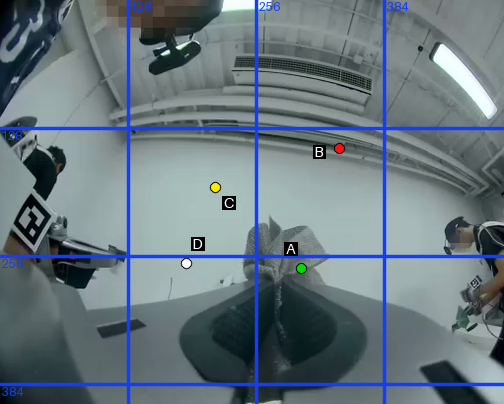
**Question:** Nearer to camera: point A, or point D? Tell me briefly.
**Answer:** Should be point A.

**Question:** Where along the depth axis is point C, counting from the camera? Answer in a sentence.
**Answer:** It's about 1.53 m away.

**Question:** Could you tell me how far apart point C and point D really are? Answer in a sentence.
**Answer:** They're about 0.76 m apart.

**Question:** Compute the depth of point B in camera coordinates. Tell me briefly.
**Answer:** Approximately 1.56 m.

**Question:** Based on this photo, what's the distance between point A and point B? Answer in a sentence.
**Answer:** I get 1.90 m.

